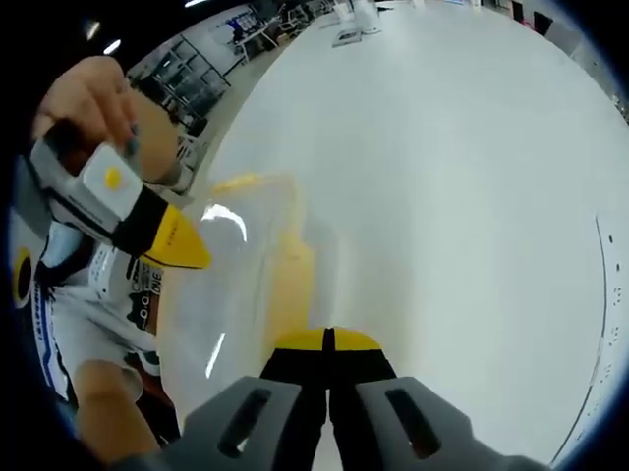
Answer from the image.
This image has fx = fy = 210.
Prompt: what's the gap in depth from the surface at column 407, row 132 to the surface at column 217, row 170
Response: ~130 millimetres

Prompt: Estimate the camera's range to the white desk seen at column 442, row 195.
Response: ~153 millimetres

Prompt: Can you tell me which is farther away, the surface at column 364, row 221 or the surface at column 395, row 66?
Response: the surface at column 395, row 66

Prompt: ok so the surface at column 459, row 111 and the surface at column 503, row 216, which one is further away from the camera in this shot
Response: the surface at column 459, row 111

